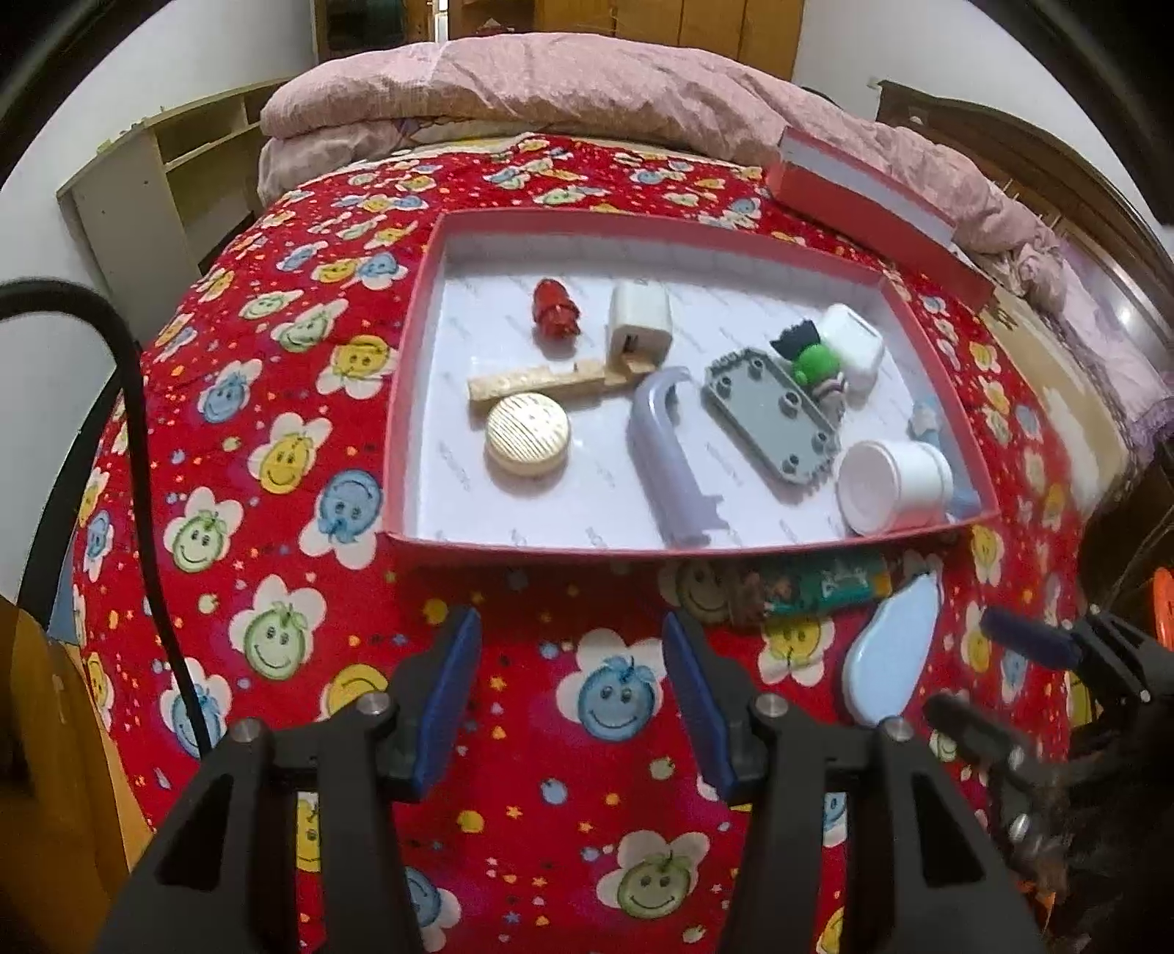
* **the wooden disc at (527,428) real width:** 3.0 cm.
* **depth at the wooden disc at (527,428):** 15.9 cm.
